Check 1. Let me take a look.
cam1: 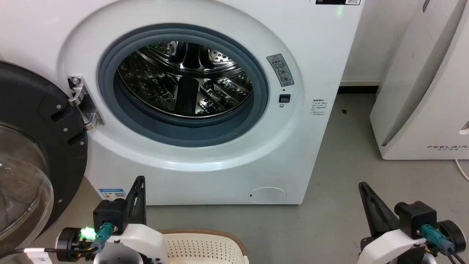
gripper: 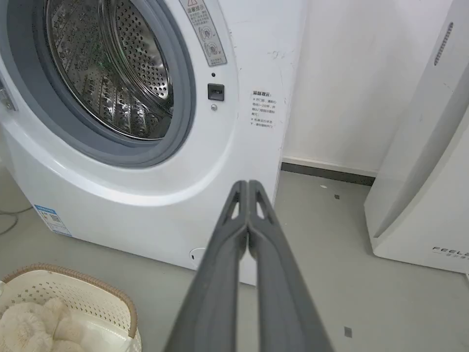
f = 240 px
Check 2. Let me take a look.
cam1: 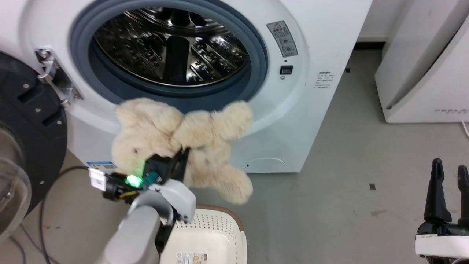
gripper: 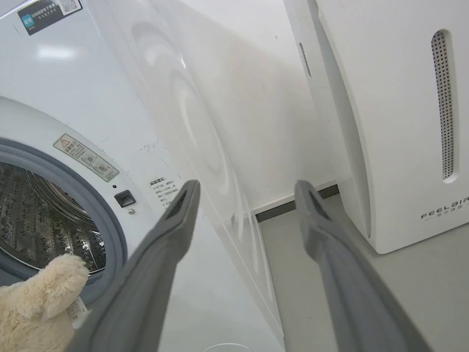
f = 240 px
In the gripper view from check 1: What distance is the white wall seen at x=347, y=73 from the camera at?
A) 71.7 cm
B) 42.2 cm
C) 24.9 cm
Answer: A
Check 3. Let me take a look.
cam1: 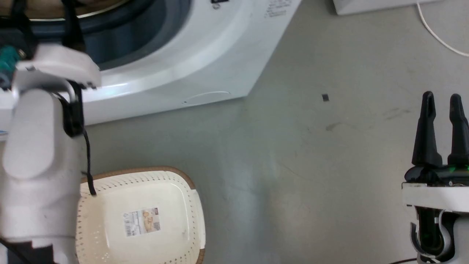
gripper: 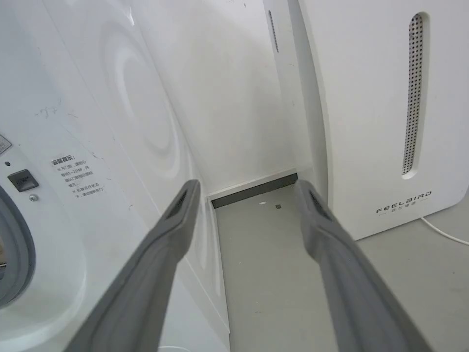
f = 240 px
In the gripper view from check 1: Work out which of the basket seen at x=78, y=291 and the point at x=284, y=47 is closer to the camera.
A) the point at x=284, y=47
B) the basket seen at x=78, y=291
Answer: A
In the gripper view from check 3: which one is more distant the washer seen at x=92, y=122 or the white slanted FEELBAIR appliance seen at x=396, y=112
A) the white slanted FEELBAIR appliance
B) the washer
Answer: A
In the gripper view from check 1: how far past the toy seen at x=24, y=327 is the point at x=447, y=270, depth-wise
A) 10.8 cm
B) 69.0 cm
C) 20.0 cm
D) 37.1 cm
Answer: C
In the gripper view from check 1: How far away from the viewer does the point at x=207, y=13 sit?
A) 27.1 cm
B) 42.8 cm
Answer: A
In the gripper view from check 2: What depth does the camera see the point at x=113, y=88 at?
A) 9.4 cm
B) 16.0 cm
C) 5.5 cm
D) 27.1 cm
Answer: D
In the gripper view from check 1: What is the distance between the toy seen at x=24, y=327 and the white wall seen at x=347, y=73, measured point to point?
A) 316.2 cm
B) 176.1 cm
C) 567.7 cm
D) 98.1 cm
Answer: D
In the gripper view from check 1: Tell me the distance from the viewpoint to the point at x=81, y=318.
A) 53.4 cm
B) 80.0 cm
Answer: A
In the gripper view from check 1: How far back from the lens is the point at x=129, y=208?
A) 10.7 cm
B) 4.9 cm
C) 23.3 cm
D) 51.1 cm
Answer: D
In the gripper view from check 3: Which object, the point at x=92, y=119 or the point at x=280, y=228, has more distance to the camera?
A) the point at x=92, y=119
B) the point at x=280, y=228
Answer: B
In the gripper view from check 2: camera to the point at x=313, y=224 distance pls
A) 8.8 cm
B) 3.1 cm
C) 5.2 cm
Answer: A
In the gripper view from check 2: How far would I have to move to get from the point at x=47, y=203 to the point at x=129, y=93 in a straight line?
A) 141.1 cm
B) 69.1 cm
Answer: B
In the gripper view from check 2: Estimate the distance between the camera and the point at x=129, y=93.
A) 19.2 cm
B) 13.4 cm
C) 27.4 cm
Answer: C
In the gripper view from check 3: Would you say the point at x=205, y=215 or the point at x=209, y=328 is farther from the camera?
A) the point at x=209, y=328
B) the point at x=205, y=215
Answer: B
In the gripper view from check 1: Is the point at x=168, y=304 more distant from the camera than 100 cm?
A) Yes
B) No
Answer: B
